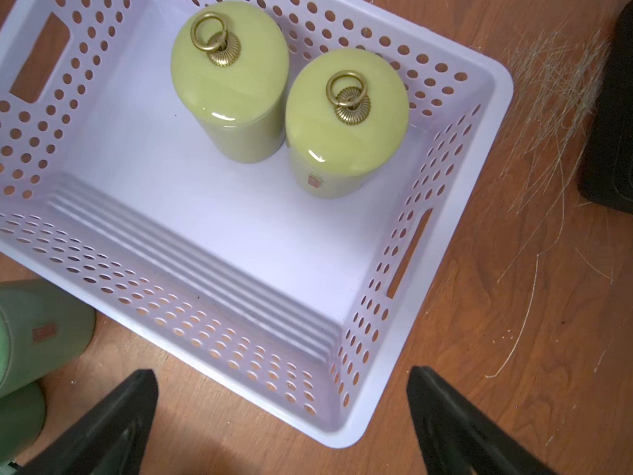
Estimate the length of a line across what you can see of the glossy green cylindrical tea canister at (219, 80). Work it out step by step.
Actual span ≈ 7.4 cm
Edges: (172, 77), (286, 85)
Span in the image = √((286 - 172)² + (85 - 77)²) = 114 px
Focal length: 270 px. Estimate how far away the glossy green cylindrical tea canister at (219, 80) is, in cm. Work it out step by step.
Distance from the camera = focal length · actual span / span in the image = 270 · 7.4 / 114 = 17.5 cm
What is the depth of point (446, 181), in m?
0.18
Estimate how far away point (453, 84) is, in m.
0.20
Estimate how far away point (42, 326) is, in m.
0.20
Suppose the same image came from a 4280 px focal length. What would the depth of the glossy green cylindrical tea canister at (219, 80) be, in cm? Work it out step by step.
Distance from the camera = focal length · actual span / span in the image = 4280 · 7.4 / 114 = 277.8 cm
